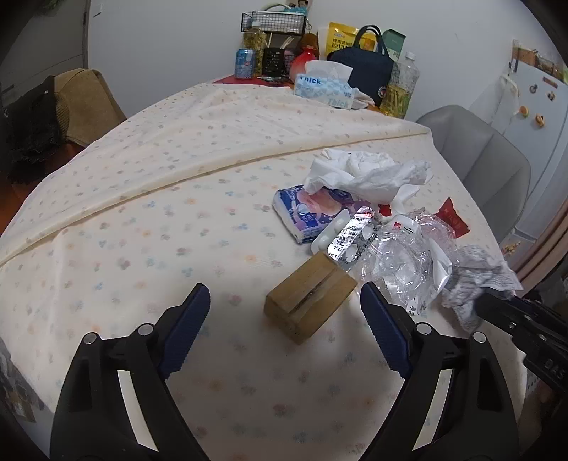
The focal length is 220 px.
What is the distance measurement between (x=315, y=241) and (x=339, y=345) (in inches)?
2.81

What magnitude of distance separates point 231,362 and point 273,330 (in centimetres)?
3.3

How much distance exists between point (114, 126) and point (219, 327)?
1.738 ft

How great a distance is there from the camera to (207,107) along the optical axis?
324mm

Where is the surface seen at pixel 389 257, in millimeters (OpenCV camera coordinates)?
(75, 22, 142)

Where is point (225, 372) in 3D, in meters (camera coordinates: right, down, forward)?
(-0.033, 0.080, 0.098)

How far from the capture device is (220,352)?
0.106 meters

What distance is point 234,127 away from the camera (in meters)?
0.291

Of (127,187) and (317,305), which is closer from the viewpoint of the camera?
(317,305)

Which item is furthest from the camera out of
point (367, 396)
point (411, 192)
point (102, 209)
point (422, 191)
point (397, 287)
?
point (422, 191)

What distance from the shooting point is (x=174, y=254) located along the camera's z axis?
5.65 inches

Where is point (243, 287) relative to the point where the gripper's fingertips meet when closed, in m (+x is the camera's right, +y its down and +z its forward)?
(-0.026, 0.005, 0.006)

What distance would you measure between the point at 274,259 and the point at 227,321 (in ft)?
0.185

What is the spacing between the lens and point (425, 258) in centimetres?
13.5

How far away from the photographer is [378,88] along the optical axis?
55.7 centimetres

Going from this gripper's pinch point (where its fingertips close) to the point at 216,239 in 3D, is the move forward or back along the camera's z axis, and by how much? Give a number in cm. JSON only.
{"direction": "forward", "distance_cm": 2.8}

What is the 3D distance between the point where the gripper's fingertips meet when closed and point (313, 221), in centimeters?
5.2

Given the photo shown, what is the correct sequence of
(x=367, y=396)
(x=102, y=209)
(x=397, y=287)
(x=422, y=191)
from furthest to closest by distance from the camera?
(x=422, y=191) > (x=102, y=209) > (x=397, y=287) > (x=367, y=396)

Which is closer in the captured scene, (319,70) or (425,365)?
(425,365)

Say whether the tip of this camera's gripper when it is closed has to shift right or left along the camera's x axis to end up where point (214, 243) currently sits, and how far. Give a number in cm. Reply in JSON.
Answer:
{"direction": "left", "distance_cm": 5.1}

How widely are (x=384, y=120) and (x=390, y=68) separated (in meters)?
0.295

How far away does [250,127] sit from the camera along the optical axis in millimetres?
303

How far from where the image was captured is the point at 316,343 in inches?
4.64

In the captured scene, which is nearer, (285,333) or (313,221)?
(285,333)

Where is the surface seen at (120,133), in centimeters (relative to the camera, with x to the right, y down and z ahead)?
(-26.7, -15.3, 25.8)

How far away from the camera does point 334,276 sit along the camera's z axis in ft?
0.397

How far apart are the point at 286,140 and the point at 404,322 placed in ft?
0.758
